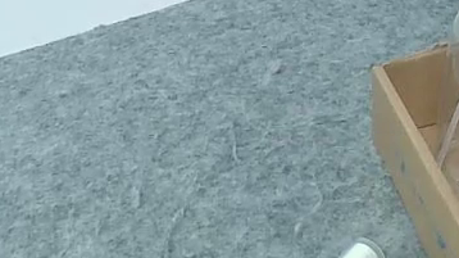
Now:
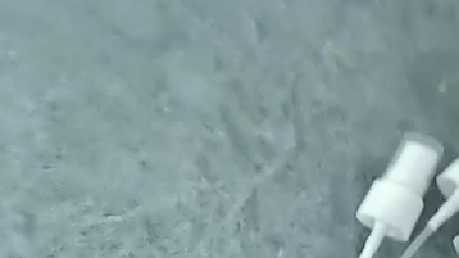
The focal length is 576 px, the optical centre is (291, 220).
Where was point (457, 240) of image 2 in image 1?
out of view
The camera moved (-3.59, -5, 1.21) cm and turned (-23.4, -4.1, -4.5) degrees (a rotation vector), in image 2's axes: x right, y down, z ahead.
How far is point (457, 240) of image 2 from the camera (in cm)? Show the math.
Same point in image 1: out of view, so can't triangulate
Depth ≈ 21.4 cm
